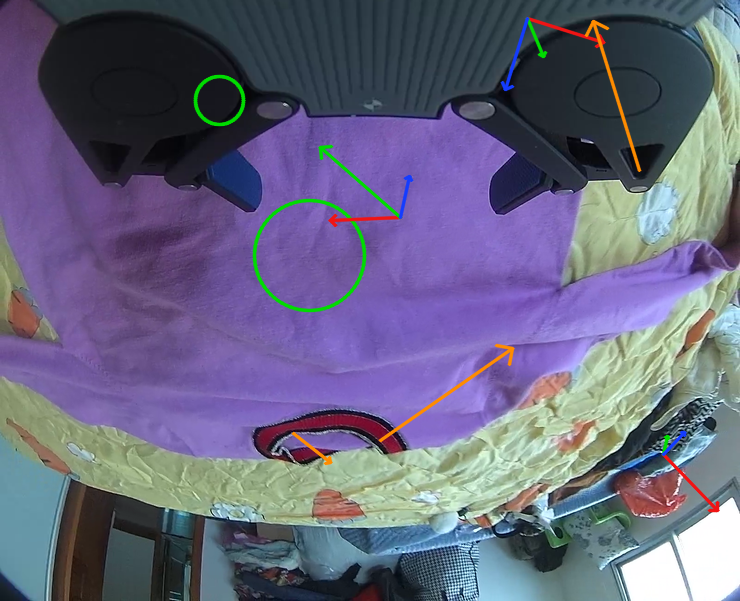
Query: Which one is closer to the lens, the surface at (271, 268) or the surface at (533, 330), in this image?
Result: The surface at (271, 268)
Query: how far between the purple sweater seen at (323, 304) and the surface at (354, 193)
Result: Approx. 3.2in
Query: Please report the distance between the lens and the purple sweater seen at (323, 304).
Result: Approx. 9.5in
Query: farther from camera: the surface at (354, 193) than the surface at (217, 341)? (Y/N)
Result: N
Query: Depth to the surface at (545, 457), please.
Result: Approx. 18.8in
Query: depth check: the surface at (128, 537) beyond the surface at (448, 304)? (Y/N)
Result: Y
